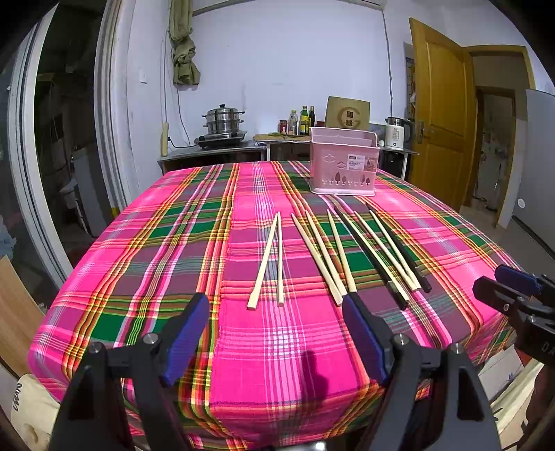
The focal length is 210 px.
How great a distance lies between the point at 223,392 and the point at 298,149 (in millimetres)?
1683

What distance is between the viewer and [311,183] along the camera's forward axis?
0.47 meters

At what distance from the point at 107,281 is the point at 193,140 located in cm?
173.4

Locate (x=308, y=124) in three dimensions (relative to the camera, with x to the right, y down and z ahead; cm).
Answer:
(27.3, -91.5, 153.4)

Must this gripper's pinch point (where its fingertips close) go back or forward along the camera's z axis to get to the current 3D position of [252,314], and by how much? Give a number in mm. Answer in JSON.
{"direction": "forward", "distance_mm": 50}

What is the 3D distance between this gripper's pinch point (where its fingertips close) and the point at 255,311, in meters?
0.07

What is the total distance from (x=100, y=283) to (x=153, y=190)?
38.0 cm

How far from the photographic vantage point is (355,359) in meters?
0.14

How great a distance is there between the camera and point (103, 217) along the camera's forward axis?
1.36 metres

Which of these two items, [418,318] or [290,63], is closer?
[418,318]

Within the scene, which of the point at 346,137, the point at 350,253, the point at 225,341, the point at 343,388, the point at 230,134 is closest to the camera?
the point at 343,388

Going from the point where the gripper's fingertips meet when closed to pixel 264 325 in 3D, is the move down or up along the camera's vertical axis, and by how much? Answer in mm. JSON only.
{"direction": "down", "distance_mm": 39}

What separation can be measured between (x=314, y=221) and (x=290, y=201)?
0.09 m

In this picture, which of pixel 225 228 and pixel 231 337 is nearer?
pixel 231 337

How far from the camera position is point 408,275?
21.1cm

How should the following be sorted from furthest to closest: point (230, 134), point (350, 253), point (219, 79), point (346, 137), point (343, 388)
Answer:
point (219, 79), point (230, 134), point (346, 137), point (350, 253), point (343, 388)

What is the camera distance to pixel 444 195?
58.66 inches

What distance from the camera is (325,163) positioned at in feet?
1.34

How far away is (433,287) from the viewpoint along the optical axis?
19.2cm

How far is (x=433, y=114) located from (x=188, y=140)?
6.787 feet

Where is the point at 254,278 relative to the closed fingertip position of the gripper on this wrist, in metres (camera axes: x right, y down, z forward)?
(-0.021, 0.008, 0.091)

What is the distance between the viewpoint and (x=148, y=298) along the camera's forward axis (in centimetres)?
19.1

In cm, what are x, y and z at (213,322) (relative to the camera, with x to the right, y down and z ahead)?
(-5.3, 7.4, 17.2)

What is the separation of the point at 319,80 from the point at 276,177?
1441 millimetres

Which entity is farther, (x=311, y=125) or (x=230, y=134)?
(x=311, y=125)

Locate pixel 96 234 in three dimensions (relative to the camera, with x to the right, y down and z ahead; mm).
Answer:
(-1642, -33, 1456)

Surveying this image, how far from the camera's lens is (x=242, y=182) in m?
0.52
